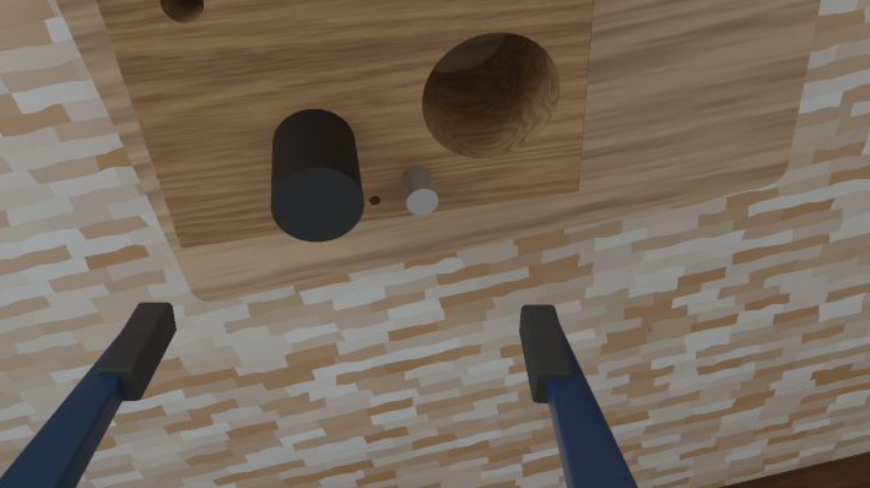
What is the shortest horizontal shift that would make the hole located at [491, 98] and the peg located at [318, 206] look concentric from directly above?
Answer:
6 cm
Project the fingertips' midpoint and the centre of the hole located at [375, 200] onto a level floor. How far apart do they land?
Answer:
6 cm
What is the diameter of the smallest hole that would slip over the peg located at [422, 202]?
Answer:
1 cm
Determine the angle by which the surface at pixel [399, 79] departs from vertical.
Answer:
90 deg
